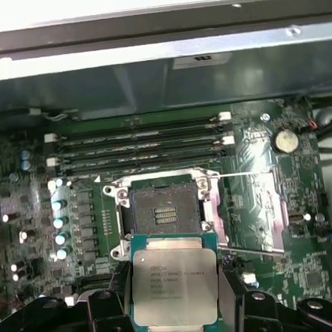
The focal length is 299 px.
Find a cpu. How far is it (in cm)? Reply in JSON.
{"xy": [173, 278], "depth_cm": 15.1}
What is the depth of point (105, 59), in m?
0.12
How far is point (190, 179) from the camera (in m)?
0.26
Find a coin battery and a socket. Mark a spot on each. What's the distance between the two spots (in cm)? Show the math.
Coin battery: pixel (285, 140), depth ≈ 25.9 cm
Socket: pixel (166, 209), depth ≈ 25.8 cm
Offset in the image plane ≈ 12.0 cm
Depth offset = 25.9 − 25.8 = 0.1 cm
Total distance = √(offset in the image plane² + depth offset²) = √(12.0² + 0.1²) = 12.0 cm
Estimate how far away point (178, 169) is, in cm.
26.2
